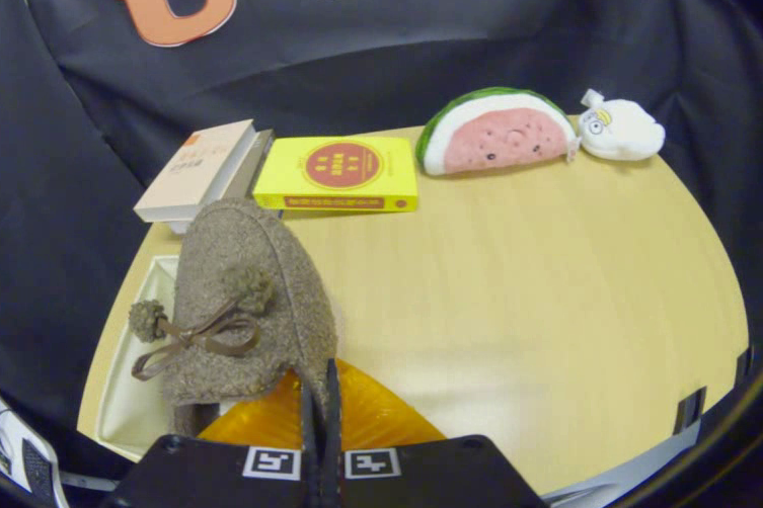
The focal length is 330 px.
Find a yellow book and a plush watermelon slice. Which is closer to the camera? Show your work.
Yellow book: at (340, 173), depth ≈ 54.6 cm
Plush watermelon slice: at (496, 133), depth ≈ 48.5 cm
Comparison: 48.5 < 54.6
Closer: plush watermelon slice
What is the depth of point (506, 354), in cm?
31.1
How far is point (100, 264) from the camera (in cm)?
83.1
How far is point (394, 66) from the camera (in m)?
0.707
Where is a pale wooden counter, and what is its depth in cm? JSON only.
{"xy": [538, 305], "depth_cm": 34.7}
